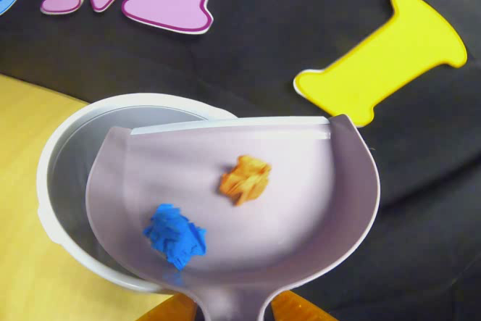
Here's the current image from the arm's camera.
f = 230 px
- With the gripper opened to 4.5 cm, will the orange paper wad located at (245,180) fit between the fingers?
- yes
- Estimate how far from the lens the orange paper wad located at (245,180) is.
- 17.4 cm
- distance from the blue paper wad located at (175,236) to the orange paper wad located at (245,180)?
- 7.0 cm
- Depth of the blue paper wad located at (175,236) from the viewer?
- 15.7 cm
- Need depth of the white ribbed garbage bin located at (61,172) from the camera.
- 17.9 cm
